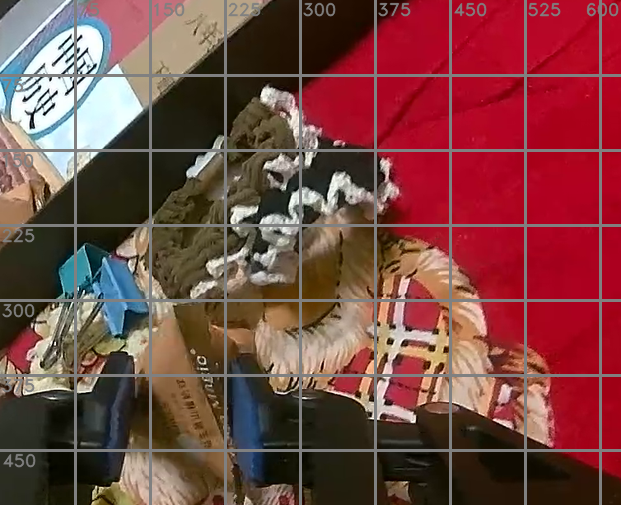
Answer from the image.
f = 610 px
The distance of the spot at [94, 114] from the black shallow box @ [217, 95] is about 99 mm.
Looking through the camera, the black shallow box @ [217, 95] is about 215 mm away.
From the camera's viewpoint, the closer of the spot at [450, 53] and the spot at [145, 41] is the spot at [450, 53].
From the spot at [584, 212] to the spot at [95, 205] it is 170 mm.
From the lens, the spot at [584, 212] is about 160 mm away.
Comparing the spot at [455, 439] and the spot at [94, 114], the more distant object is the spot at [94, 114].
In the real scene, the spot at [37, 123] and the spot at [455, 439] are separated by 294 mm, point to point.
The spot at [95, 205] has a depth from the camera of 223 mm.
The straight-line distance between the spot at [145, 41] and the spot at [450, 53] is 160 mm.
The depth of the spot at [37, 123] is 305 mm.
